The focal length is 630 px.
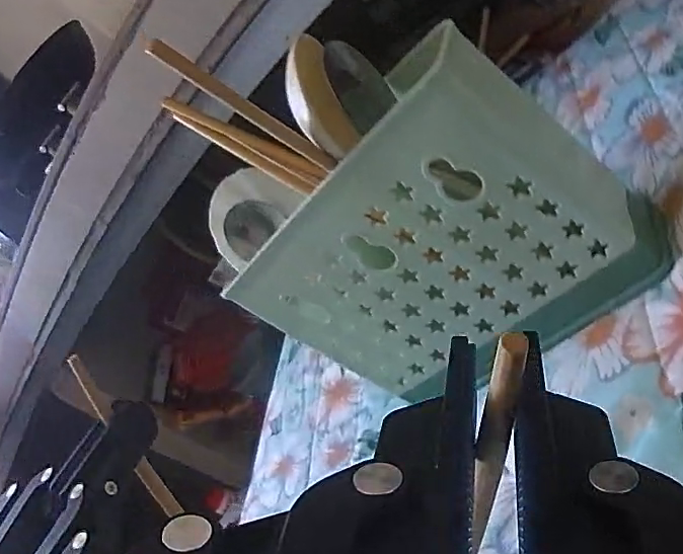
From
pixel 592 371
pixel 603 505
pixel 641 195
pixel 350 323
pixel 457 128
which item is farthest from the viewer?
pixel 350 323

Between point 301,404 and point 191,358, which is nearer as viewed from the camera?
point 301,404

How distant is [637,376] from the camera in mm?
231

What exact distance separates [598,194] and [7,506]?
293 millimetres

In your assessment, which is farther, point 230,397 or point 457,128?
point 230,397

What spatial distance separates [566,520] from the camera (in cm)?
7.4

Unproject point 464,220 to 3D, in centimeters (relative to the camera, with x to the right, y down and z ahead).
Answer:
(5.2, -2.4, 26.2)

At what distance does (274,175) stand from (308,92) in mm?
100

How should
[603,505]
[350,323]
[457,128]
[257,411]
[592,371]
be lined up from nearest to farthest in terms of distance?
[603,505]
[457,128]
[592,371]
[350,323]
[257,411]

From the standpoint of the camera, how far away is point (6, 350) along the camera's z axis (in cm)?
85.2

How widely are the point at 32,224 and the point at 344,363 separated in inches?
17.10

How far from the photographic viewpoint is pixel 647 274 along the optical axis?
25.5 centimetres

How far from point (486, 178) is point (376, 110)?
62 mm

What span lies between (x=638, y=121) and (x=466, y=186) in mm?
143

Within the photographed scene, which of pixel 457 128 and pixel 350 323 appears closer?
pixel 457 128

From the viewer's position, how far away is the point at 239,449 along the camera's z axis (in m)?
1.071

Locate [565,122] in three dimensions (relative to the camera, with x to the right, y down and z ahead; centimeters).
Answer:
(14.7, -10.2, 38.3)

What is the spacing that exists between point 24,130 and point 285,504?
651 millimetres

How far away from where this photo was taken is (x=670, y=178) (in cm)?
27.1

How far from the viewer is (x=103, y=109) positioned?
1.586ft

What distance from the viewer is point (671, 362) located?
8.71 inches

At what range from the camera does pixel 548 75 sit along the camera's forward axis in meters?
0.449

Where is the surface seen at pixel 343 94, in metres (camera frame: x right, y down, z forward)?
(-0.001, -0.077, 0.259)
